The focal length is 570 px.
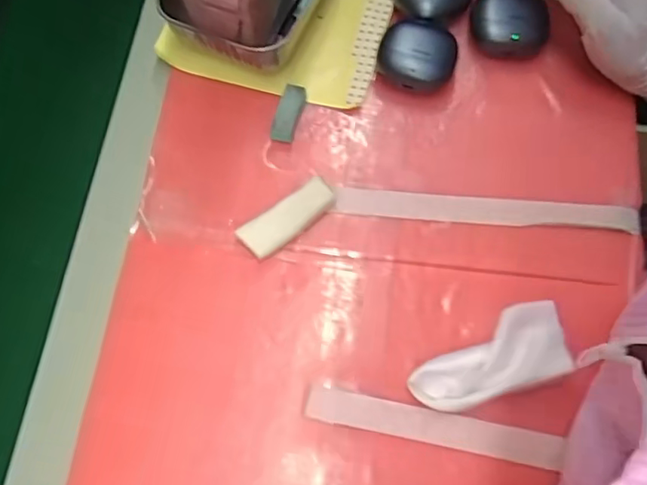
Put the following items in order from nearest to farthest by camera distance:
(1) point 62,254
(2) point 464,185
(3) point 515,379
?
1. (3) point 515,379
2. (2) point 464,185
3. (1) point 62,254

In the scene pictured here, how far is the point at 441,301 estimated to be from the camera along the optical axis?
1.222 ft

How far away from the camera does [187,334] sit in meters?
0.366

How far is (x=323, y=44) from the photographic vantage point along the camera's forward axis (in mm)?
439

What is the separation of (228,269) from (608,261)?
253 mm

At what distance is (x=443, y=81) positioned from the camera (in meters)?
0.409

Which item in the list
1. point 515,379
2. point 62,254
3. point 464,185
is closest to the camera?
point 515,379

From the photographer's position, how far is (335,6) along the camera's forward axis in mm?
445

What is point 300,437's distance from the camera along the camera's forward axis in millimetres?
343

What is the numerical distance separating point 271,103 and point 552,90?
20.8 centimetres

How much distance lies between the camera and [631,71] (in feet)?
1.271

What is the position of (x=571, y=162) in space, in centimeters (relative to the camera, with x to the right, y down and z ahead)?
(17.6, -5.7, 40.3)

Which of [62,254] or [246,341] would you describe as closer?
[246,341]

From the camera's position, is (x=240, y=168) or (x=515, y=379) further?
(x=240, y=168)

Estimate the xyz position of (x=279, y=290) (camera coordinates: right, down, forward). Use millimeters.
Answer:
(-29, 32, 376)

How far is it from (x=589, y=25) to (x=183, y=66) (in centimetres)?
28.5

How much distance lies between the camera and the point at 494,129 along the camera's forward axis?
41.3 cm

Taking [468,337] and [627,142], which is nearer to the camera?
[468,337]

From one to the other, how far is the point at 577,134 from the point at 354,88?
16.5 centimetres

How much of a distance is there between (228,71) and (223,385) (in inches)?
8.93

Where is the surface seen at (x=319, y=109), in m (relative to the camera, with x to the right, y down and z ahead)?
(-0.003, -0.097, 0.414)

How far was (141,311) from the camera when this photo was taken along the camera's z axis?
373 millimetres

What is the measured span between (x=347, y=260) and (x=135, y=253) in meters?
0.144
